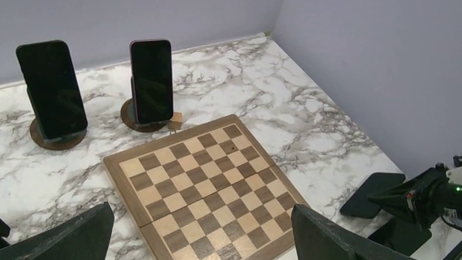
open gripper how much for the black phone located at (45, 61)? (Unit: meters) approx. 0.071 m
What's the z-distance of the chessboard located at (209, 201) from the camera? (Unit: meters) approx. 0.540 m
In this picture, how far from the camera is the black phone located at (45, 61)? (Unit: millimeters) approx. 462 mm
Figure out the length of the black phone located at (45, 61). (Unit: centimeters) approx. 15.1 cm
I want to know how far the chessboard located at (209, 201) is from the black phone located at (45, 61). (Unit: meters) approx. 0.329 m
